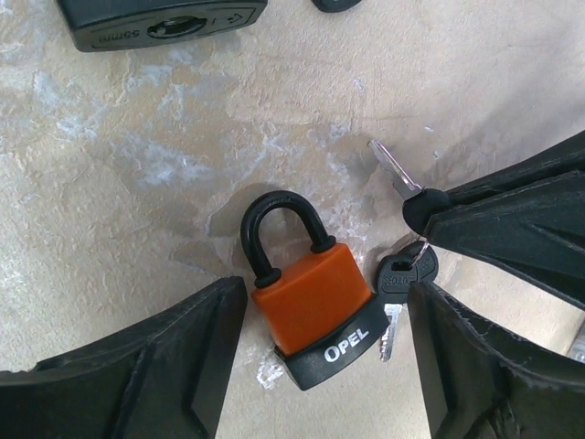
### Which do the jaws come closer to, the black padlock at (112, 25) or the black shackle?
The black shackle

